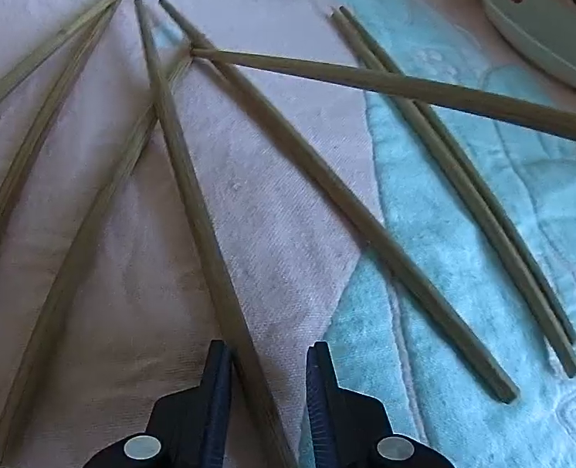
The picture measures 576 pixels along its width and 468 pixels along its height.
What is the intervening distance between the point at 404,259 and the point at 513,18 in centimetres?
36.5

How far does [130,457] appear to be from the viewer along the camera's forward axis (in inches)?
2.95

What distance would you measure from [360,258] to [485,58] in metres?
0.247

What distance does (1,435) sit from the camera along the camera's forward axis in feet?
0.310

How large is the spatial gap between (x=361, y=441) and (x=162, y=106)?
142 mm

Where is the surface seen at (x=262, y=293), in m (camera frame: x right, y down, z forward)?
(-0.008, 0.018, 0.145)

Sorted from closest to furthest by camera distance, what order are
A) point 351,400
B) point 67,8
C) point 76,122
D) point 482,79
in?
1. point 351,400
2. point 76,122
3. point 67,8
4. point 482,79

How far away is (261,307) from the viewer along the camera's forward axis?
142mm

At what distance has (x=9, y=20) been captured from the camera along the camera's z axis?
0.611ft

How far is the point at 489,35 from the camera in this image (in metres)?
0.358

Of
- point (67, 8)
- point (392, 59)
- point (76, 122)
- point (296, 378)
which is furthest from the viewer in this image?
point (392, 59)

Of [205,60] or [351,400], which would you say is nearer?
[351,400]

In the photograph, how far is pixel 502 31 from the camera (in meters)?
0.350

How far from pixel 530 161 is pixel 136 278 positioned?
8.81 inches

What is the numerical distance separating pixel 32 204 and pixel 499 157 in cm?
22.4

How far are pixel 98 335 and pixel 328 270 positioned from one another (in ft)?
0.253

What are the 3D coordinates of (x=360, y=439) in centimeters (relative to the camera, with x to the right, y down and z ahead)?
(1.4, 3.8, 8.1)

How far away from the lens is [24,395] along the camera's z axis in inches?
4.04

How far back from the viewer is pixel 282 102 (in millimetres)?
205

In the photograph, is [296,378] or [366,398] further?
[296,378]

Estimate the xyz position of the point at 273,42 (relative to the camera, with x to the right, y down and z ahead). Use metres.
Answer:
(-0.007, -0.100, 0.235)

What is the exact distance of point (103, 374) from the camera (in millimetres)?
114

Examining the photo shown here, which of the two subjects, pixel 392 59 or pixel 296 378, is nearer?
pixel 296 378
